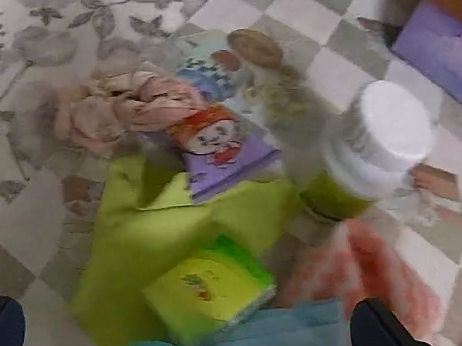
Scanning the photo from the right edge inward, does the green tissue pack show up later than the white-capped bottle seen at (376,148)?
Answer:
yes
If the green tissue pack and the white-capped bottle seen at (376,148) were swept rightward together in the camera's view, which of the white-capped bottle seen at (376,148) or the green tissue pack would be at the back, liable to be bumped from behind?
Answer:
the green tissue pack
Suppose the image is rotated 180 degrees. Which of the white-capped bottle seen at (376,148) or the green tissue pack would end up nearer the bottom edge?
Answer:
the white-capped bottle
